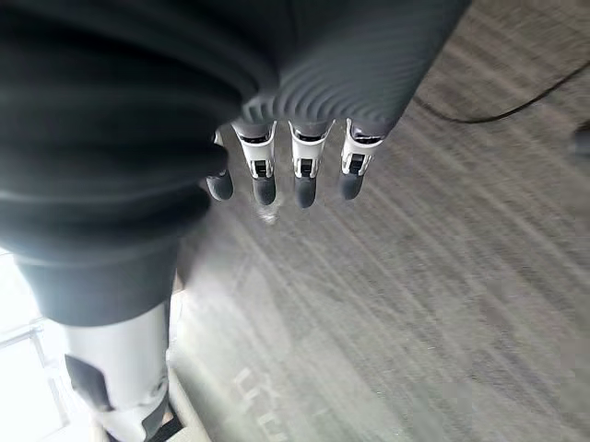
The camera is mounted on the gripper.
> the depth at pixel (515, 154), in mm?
564 mm
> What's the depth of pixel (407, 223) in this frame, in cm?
69.3 cm
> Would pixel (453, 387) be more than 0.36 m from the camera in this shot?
Yes
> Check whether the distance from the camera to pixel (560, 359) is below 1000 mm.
Yes
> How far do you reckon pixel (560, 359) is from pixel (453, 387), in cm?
22.5 cm
